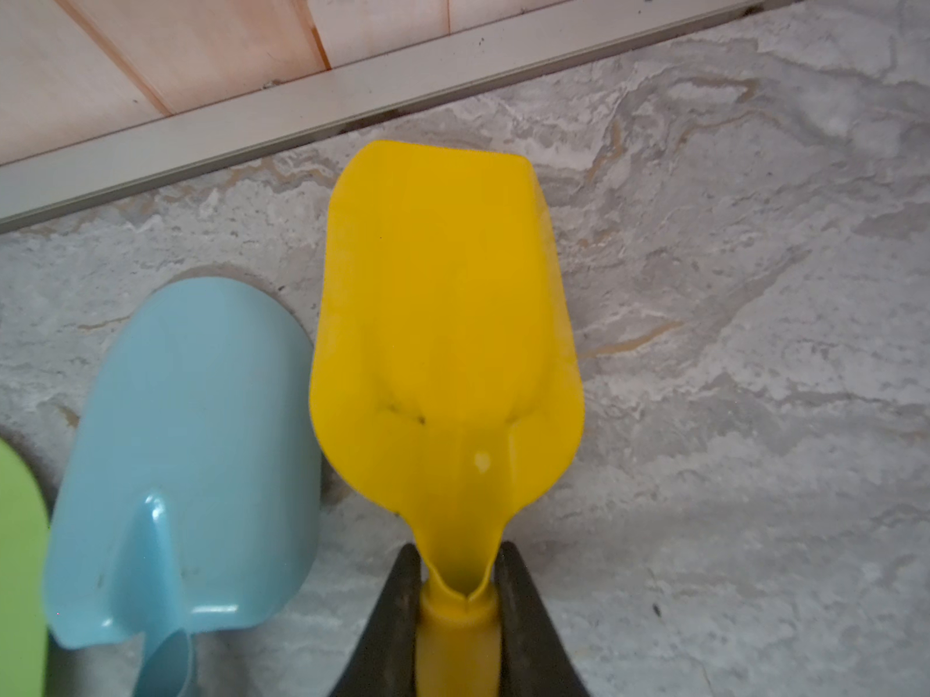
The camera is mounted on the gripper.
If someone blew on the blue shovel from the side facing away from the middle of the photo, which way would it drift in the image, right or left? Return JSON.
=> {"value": "right"}
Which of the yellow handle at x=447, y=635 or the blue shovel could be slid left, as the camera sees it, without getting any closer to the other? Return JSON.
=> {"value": "the blue shovel"}
